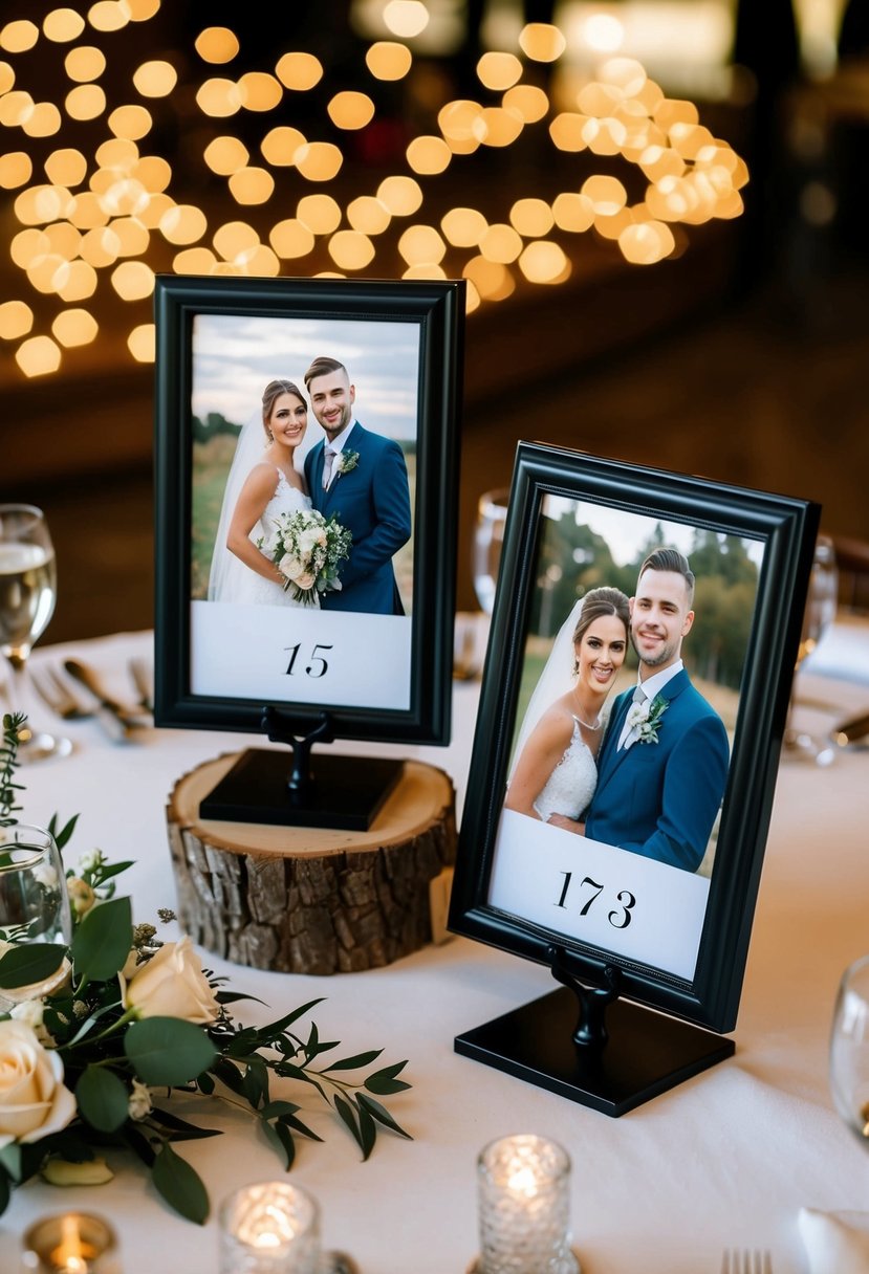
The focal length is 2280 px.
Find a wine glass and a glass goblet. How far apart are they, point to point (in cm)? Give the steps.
Wine glass: pixel (811, 640), depth ≈ 132.1 cm
Glass goblet: pixel (489, 546), depth ≈ 134.5 cm
Difference in the image plane ≈ 19.5 cm
Depth difference = 134.5 − 132.1 = 2.4 cm
Straight-line distance = √(difference in the image plane² + depth difference²) = √(19.5² + 2.4²) = 19.6 cm
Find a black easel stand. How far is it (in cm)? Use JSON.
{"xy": [595, 1044], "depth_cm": 99.7}
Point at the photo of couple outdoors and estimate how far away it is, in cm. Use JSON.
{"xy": [633, 692], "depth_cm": 98.2}
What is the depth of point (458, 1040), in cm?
100.8
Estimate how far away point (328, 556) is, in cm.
109.9
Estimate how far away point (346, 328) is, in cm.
108.7
